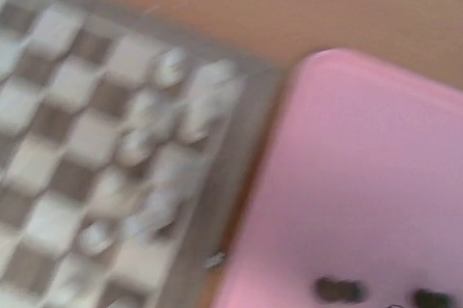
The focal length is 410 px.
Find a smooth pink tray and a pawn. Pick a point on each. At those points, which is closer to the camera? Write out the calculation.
Smooth pink tray: at (380, 188), depth ≈ 29.3 cm
Pawn: at (426, 300), depth ≈ 26.4 cm
Compare the depths: 26.4 < 29.3
Closer to the camera: pawn
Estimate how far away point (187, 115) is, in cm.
27.6
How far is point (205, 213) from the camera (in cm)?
26.2
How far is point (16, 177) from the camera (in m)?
0.26
